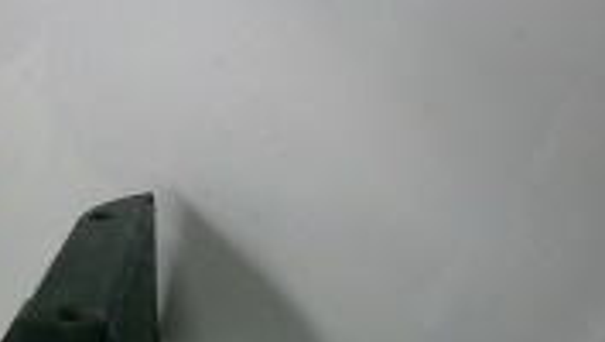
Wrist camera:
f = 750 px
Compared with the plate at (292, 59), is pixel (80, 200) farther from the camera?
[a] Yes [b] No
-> [a] Yes
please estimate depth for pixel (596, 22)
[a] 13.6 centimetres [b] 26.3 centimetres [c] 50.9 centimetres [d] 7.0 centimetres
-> [d] 7.0 centimetres
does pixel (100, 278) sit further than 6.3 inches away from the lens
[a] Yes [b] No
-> [b] No
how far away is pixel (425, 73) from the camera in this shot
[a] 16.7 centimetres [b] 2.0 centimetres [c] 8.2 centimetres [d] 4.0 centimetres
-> [c] 8.2 centimetres
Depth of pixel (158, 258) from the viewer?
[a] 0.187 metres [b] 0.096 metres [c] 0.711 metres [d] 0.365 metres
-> [b] 0.096 metres
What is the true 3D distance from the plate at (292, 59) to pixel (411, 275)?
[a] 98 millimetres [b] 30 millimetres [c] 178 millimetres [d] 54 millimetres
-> [b] 30 millimetres
